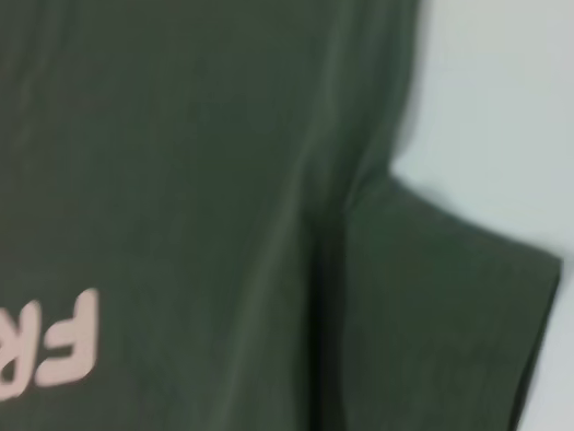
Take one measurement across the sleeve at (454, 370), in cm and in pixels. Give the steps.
Real size ≈ 8.4 cm
Edges: (333, 334), (525, 391)
Size in the image = √((525 − 333)² + (391 − 334)²) = 200 px
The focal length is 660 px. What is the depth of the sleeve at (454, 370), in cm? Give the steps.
Depth = focal length × real size / size in the image = 660 × 8.4 / 200 = 27.7 cm
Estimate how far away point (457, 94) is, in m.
0.32
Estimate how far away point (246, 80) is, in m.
0.36
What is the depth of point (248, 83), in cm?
36.2
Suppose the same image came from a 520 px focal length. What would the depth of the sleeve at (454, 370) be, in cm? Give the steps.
Depth = focal length × real size / size in the image = 520 × 8.4 / 200 = 21.8 cm
